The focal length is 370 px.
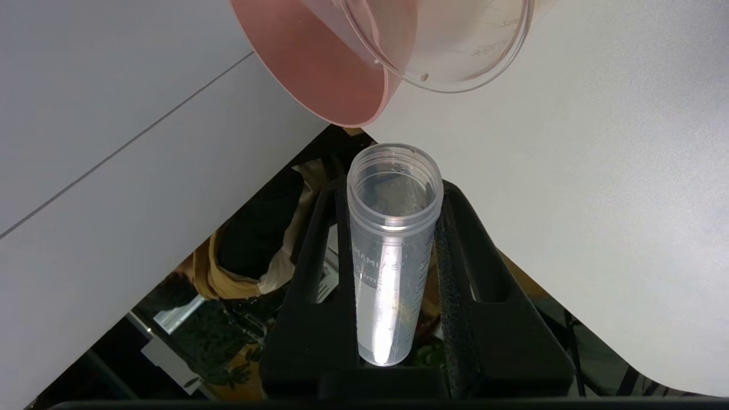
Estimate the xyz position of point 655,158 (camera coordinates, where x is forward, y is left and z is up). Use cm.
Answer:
(22.1, -17.9, 2.7)

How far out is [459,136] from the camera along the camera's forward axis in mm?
331

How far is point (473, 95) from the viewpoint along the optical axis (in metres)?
0.286

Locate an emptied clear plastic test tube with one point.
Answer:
(393, 250)

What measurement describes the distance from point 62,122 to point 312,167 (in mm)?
834

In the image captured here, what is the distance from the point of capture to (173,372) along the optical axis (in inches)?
126.17

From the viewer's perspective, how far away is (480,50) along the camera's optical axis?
0.252m

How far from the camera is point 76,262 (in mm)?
452

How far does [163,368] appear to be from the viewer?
125.04 inches

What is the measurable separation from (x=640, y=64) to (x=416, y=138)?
20.8cm

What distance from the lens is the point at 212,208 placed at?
2.205ft

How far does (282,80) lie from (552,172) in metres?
0.230

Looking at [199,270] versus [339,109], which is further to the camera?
[199,270]

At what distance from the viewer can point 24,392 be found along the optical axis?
1.871 feet

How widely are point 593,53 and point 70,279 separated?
594 mm

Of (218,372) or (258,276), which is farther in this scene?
(218,372)

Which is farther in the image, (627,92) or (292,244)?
(292,244)

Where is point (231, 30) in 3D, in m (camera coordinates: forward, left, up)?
(0.395, 0.140, 0.186)
